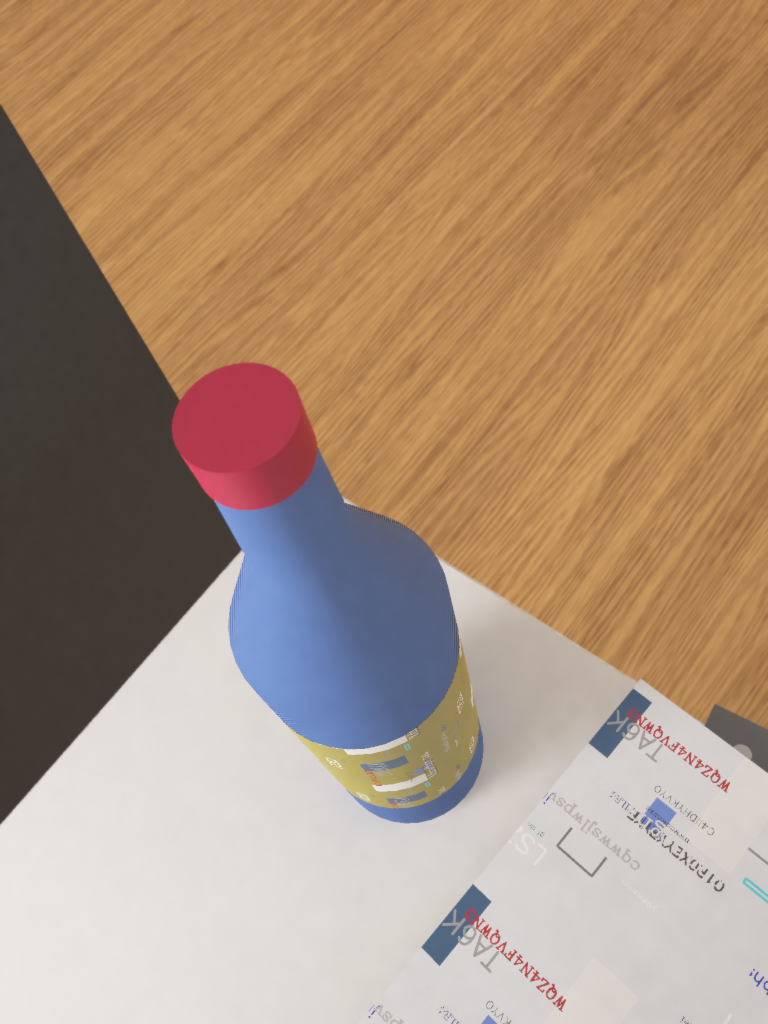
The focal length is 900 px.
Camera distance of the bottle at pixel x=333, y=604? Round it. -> 0.25 m.
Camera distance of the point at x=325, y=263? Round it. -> 1.79 m.
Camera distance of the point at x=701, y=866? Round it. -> 0.40 m.
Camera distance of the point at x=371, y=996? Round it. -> 0.41 m.
